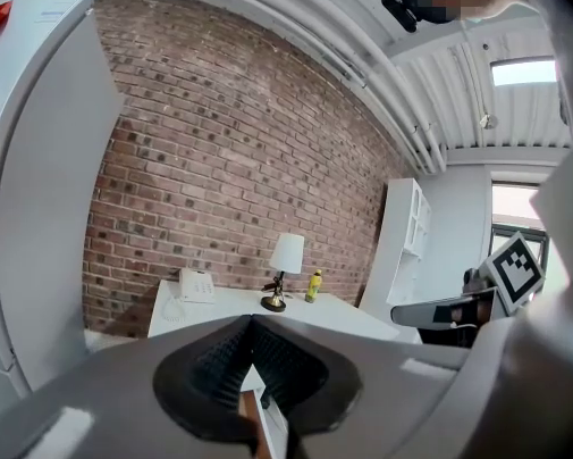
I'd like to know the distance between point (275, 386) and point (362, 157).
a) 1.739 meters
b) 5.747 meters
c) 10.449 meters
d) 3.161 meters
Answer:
a)
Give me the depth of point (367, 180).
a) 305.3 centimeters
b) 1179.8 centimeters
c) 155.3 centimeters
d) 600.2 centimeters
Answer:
c)
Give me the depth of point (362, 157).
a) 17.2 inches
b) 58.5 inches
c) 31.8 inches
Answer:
b)
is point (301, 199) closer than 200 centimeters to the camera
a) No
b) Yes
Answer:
b)
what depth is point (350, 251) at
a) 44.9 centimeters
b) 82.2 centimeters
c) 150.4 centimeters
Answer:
c)
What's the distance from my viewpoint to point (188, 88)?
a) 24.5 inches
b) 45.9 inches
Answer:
a)
